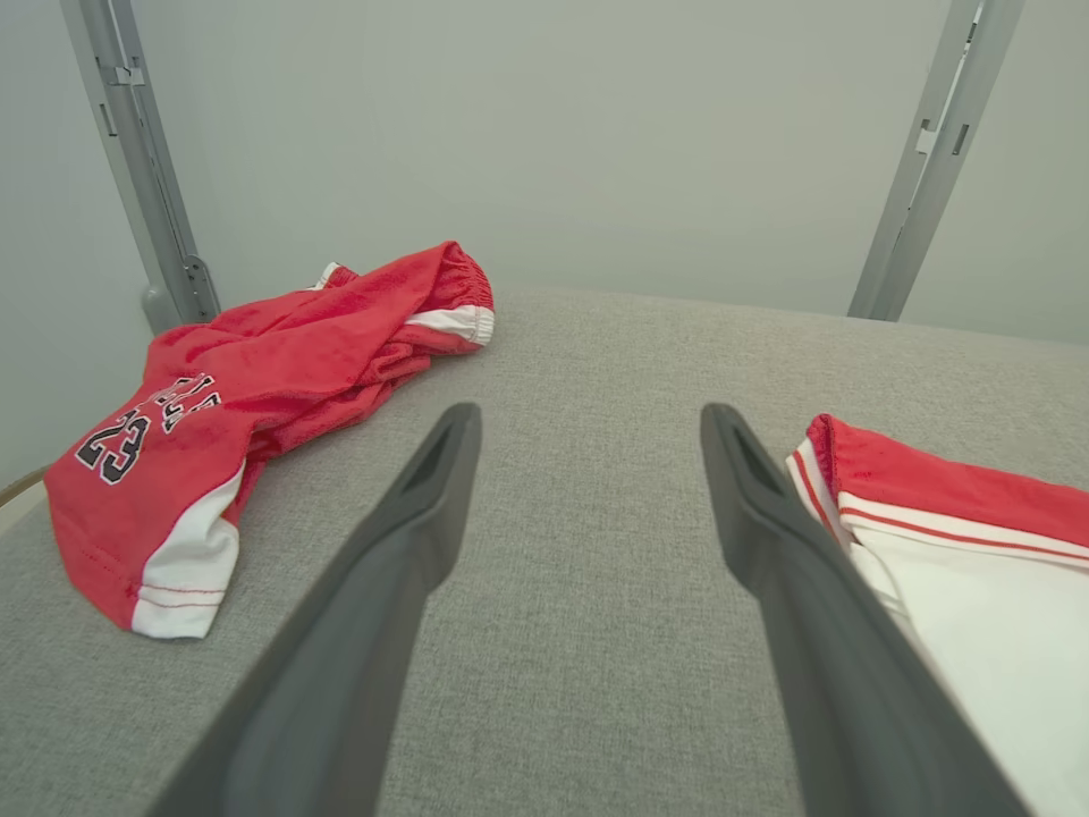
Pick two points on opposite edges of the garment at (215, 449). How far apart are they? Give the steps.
Real size ≈ 23.3 cm
Edges: (79, 590), (401, 258)
Apparent size = sqrt((401 - 79)^2 + (590 - 258)^2) = 463 px
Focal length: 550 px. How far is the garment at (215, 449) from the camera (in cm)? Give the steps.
Depth = focal length * real size / apparent size = 550 * 23.3 / 463 = 27.7 cm
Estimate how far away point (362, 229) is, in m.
0.78
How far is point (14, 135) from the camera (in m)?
0.50
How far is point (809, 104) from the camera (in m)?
0.64
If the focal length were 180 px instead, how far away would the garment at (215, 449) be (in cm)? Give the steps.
Depth = focal length * real size / apparent size = 180 * 23.3 / 463 = 9.1 cm
